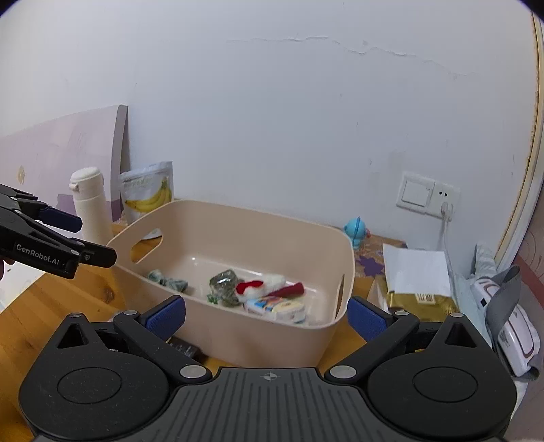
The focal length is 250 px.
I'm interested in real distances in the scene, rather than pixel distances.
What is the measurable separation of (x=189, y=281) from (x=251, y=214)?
15.4 cm

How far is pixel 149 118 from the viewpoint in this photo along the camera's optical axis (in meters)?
0.61

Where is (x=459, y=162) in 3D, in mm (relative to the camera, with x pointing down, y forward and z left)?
(-190, 479, -469)

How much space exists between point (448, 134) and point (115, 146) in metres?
0.90

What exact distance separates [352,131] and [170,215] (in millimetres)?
428

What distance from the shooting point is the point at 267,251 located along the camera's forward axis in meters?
0.41

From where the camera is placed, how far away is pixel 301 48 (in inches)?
17.84

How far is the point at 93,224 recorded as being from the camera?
0.38m

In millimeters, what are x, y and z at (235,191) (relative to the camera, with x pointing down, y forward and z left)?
(-127, 666, 91)

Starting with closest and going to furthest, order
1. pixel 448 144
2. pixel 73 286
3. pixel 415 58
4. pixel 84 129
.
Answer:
1. pixel 73 286
2. pixel 415 58
3. pixel 448 144
4. pixel 84 129

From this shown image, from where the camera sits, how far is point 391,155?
0.53 m

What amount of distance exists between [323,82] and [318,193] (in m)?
0.27

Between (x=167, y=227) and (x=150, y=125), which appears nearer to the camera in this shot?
(x=167, y=227)

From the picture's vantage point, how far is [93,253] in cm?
17.6

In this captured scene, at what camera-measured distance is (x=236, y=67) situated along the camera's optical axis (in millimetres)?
506

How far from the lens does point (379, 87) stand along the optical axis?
1.499ft

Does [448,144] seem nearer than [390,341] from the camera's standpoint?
No

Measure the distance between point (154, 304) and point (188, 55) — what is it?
60.7cm

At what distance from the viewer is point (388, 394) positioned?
0.150 ft

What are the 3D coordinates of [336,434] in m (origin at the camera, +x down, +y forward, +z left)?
(0.038, 0.037, -0.013)

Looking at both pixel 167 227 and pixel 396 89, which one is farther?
pixel 396 89

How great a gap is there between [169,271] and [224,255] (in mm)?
102

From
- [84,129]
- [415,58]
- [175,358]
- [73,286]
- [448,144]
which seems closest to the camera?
[175,358]
